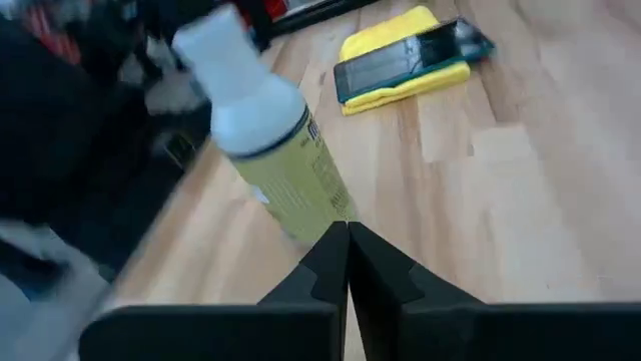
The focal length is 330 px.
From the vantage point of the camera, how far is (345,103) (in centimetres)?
40.4

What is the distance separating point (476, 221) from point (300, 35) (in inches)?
22.67

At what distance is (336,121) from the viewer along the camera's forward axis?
404 mm

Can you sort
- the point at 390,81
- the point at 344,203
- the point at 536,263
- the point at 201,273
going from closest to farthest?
the point at 536,263 < the point at 344,203 < the point at 201,273 < the point at 390,81

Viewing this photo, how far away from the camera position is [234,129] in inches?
7.41

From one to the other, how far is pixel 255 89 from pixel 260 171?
0.163 feet

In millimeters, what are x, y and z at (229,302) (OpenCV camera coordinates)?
(-76, 102, 275)

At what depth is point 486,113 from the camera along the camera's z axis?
12.35 inches

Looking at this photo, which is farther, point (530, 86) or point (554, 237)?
point (530, 86)

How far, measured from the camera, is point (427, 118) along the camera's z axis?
1.123 ft

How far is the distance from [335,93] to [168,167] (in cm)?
25.3

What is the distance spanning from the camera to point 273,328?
1.32 inches

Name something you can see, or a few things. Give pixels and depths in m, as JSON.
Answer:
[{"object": "bottle", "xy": [272, 151], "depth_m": 0.194}, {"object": "cloth", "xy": [391, 30], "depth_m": 0.490}]

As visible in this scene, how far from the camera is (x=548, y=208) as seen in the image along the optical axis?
226 millimetres

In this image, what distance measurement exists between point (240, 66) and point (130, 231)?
342 millimetres

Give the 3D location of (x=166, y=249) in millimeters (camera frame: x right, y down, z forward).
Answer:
(-169, 74, 357)

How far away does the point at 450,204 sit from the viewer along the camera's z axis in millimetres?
259
